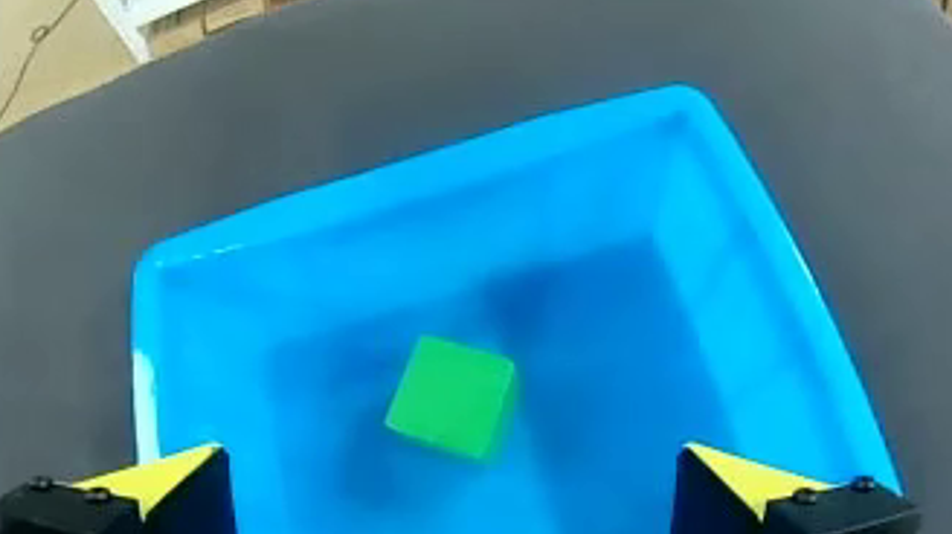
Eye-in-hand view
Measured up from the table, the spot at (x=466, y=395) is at 3.6 cm.
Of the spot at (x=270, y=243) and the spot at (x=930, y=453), the spot at (x=930, y=453) is lower.
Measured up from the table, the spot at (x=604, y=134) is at 6.9 cm.
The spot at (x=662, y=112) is 7.2 cm above the table.
